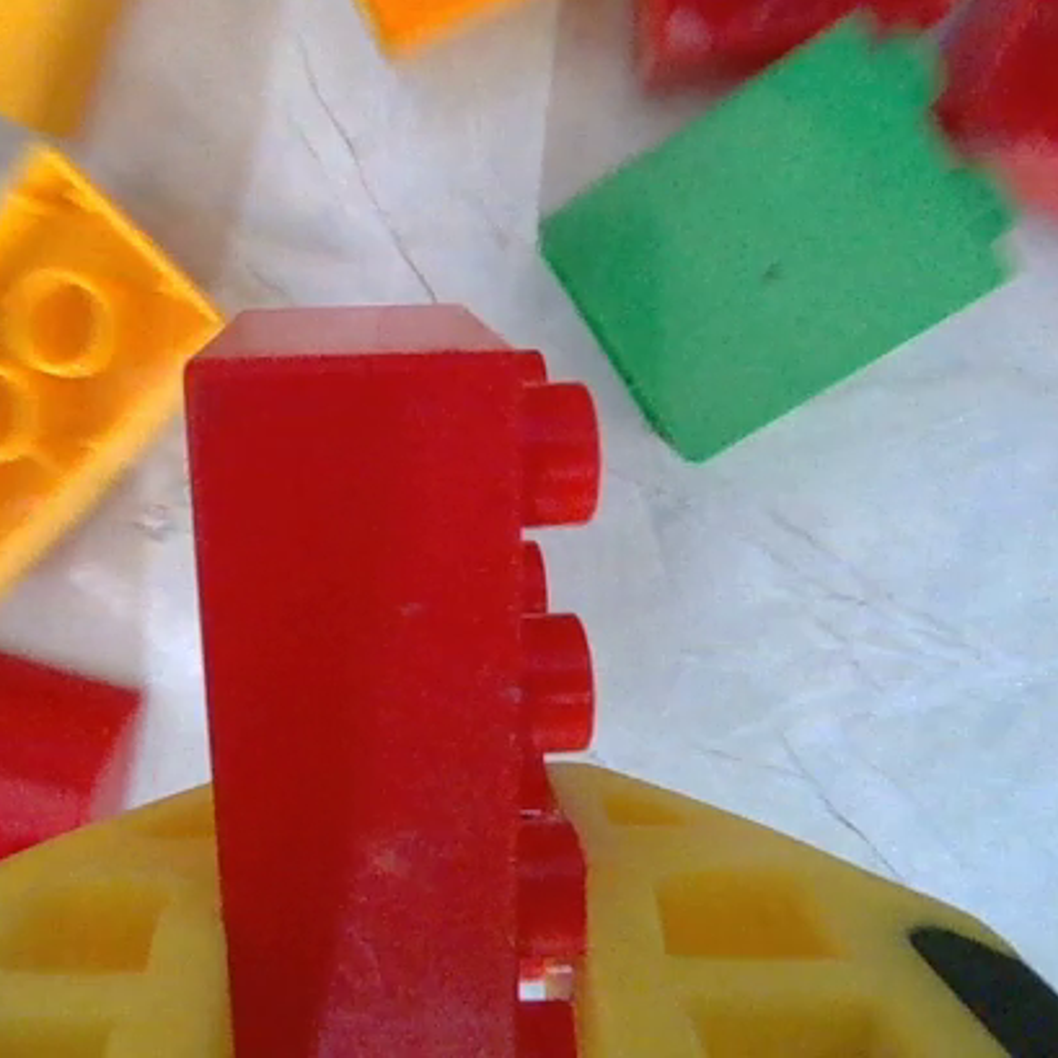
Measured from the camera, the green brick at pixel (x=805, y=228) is 10.5 cm away.
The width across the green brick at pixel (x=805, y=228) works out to 4.0 cm.
